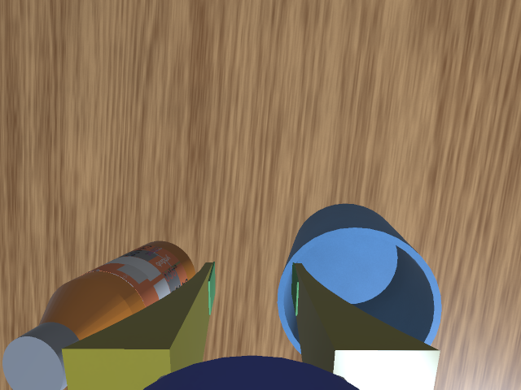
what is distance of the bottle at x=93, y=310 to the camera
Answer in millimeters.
It's 167mm away.
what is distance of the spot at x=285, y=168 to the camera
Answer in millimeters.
It's 238mm away.
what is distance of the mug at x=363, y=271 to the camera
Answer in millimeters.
It's 232mm away.
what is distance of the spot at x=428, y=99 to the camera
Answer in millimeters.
It's 217mm away.
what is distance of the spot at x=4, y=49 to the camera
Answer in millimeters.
It's 268mm away.
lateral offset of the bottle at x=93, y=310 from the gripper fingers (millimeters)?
78mm left to line up with the bottle at x=93, y=310.
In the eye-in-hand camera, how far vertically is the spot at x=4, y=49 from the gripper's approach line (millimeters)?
Should be 116mm up.
